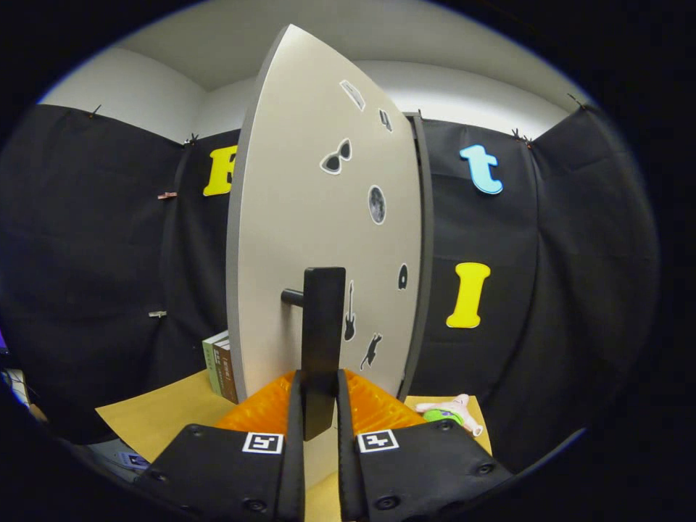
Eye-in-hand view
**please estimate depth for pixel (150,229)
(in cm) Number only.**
85.1

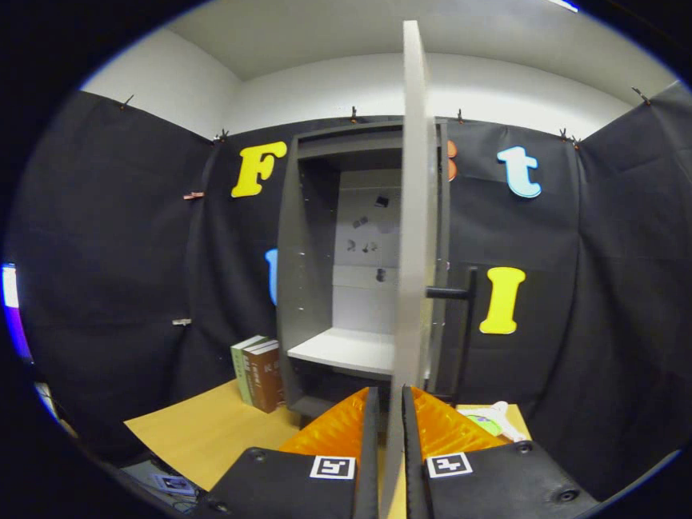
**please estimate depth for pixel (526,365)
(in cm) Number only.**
54.9

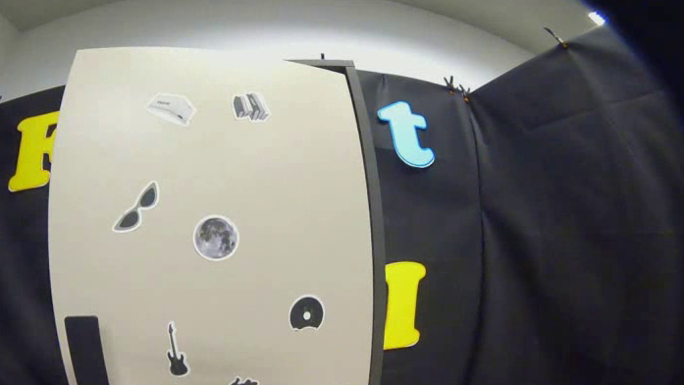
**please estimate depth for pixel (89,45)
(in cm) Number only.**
90.2

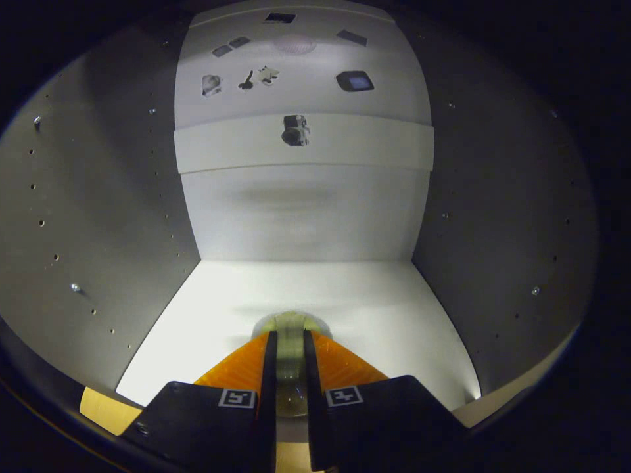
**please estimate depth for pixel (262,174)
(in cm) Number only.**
24.7

